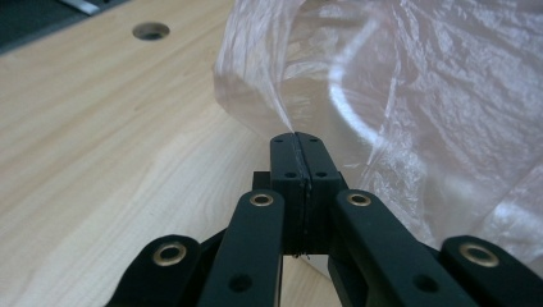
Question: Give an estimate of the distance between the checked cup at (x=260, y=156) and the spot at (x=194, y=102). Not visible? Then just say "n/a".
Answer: n/a

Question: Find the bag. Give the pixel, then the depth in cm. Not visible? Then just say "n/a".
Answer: (x=282, y=120), 15.5 centimeters

